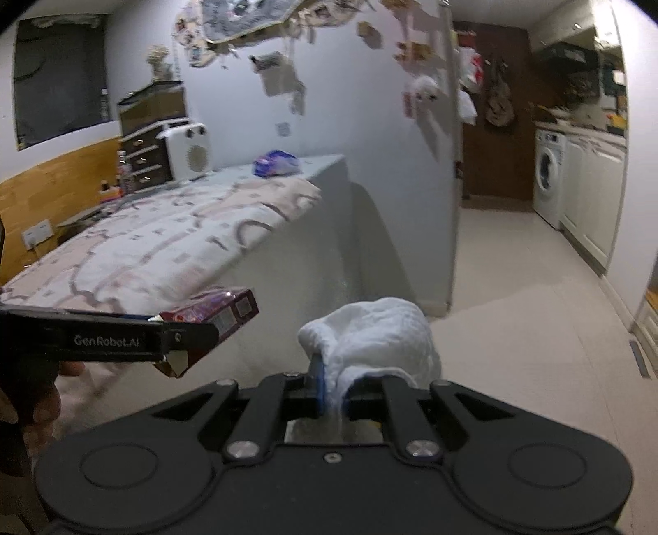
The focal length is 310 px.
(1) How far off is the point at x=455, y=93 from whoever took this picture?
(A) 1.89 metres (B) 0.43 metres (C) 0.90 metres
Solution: C
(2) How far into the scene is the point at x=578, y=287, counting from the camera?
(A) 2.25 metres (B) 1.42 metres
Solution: B
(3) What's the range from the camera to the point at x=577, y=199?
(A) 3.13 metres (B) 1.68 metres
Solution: B
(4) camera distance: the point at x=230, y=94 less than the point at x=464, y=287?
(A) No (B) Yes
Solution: B
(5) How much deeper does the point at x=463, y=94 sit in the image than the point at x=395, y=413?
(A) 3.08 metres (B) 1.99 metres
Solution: B
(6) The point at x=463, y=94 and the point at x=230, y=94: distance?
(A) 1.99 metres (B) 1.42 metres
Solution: A
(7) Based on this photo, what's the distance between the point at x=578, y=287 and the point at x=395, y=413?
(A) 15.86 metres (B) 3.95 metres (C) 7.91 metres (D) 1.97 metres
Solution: D
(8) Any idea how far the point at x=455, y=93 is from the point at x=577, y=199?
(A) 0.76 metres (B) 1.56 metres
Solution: B
